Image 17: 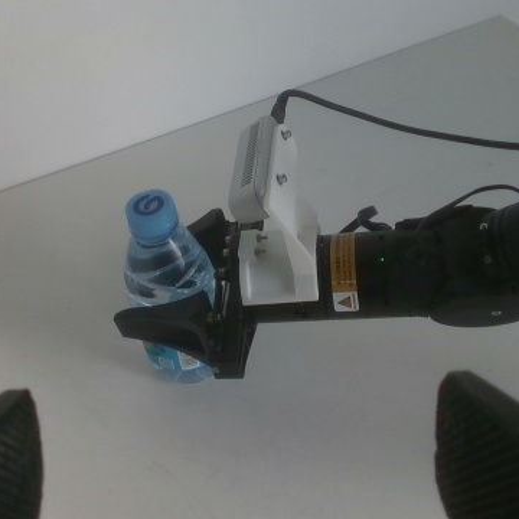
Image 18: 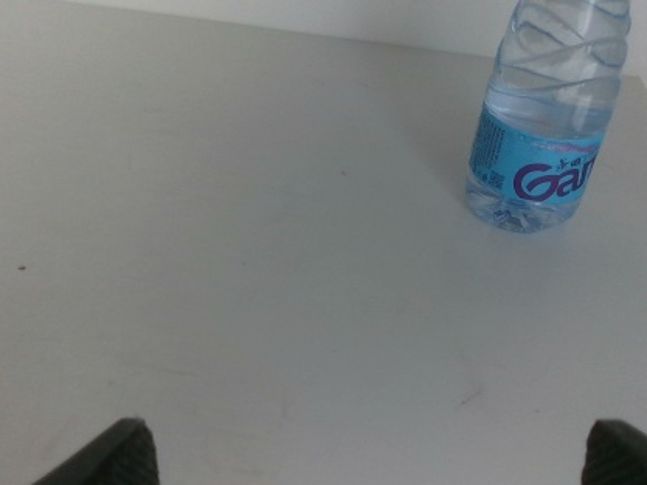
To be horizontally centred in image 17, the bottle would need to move right.
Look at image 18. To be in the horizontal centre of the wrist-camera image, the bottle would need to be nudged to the left.
